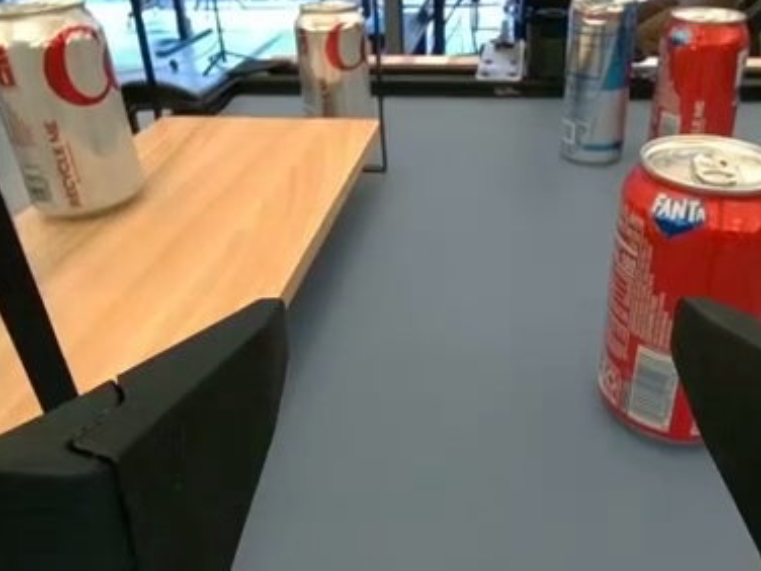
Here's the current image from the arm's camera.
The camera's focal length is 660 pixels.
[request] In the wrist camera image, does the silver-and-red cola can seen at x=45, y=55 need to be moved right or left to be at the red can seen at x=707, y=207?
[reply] right
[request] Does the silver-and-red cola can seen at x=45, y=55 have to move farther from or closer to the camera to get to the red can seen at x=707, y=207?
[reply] closer
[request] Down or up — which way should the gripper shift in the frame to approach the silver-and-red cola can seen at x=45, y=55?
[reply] up
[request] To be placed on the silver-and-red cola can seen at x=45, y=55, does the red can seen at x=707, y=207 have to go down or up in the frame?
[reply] up
